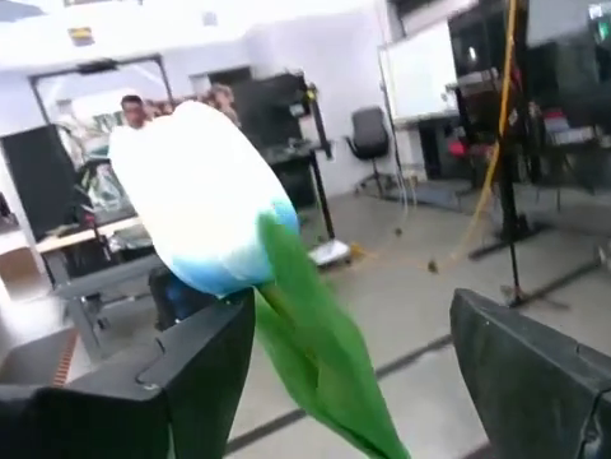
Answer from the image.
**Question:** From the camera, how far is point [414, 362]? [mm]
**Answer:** 1900

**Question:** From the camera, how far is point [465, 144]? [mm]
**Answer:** 2458

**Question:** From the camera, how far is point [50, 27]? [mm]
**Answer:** 4173

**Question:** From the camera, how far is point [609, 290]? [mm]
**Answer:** 2015

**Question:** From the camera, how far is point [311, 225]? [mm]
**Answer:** 4181

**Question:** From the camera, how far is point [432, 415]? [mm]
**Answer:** 1565

